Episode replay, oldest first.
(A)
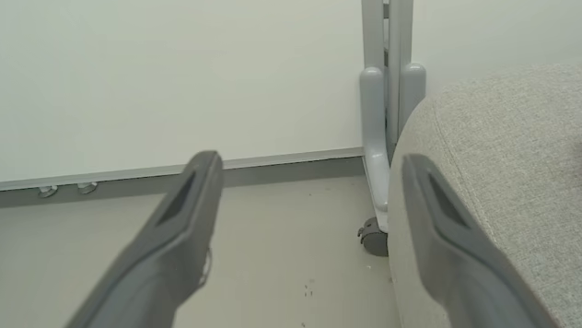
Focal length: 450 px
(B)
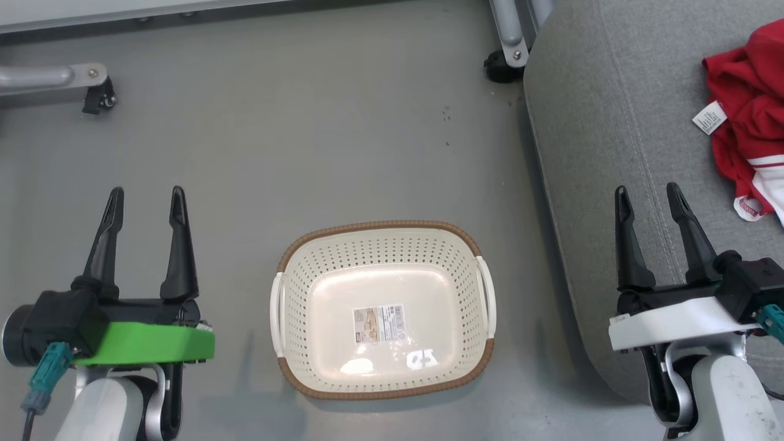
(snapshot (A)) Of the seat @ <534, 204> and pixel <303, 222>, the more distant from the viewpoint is pixel <303, 222>.
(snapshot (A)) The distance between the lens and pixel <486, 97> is 43.0cm.
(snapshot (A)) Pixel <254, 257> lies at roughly 78.9cm from the camera.
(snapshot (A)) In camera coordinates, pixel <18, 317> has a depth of 74.5cm.
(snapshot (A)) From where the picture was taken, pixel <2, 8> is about 71.9cm away.
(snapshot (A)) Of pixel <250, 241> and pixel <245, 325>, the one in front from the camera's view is pixel <245, 325>.
